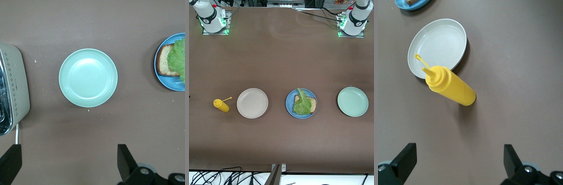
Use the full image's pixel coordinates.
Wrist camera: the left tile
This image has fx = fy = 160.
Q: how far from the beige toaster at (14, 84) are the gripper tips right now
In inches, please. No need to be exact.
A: Distance is 13 in.
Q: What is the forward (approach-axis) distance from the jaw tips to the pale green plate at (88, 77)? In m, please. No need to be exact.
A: 0.41 m from the fingertips.
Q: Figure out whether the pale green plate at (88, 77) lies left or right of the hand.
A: That's right.
